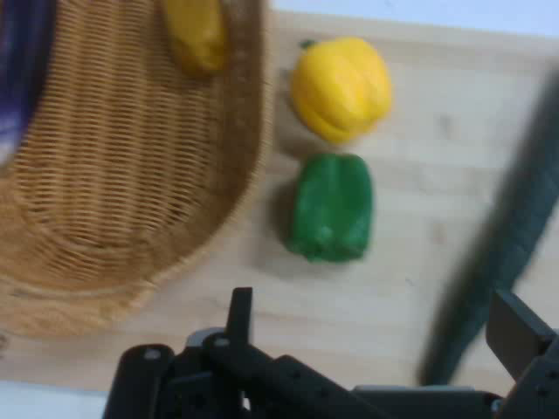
[request] Is the point at column 81, row 88 nearer the camera than the point at column 307, row 246, or is it the reverse?
[A] the point at column 307, row 246 [B] the point at column 81, row 88
[reply] [A] the point at column 307, row 246
[request] Does the point at column 65, row 17 sit beyond the 100 cm mark from the camera?
[A] Yes [B] No
[reply] [B] No
[request] So how far away from us is the point at column 108, row 182 in this picture?
[A] 44.3 cm [B] 11.2 cm [C] 22.2 cm
[reply] [A] 44.3 cm
[request] I want to know how far the point at column 450, row 302 is from the camera.
[A] 21.1 cm [B] 43.0 cm
[reply] [B] 43.0 cm
[request] Camera distance of the point at column 17, row 236?
[A] 18.8 cm [B] 42.5 cm [C] 28.3 cm [D] 12.5 cm
[reply] [B] 42.5 cm
[request] Tell me how far it is between the point at column 17, row 236 and the point at column 108, row 182.
[A] 8.2 cm [B] 12.7 cm
[reply] [A] 8.2 cm
[request] In this picture, how far from the camera is the point at column 472, row 153?
[A] 9.9 cm [B] 21.5 cm [C] 46.8 cm
[reply] [C] 46.8 cm
[request] I'd like to know the distance between the point at column 81, row 88 and the point at column 450, row 302.
[A] 6.7 cm [B] 36.1 cm [C] 20.6 cm [D] 11.7 cm
[reply] [B] 36.1 cm
